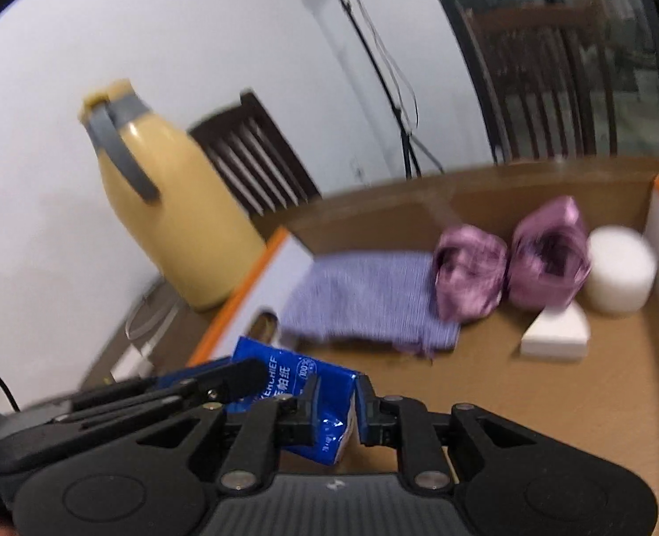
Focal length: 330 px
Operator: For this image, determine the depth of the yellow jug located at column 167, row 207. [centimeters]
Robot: Roughly 33.4 cm from the viewpoint.
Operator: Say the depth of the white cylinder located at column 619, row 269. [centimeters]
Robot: Estimated at 14.9 cm.
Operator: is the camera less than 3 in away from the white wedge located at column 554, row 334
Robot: no
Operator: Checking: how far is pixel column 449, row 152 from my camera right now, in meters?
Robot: Roughly 1.644 m.
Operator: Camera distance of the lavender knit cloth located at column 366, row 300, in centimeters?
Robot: Close to 24.0 cm.
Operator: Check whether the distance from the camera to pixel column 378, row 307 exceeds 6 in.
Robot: yes
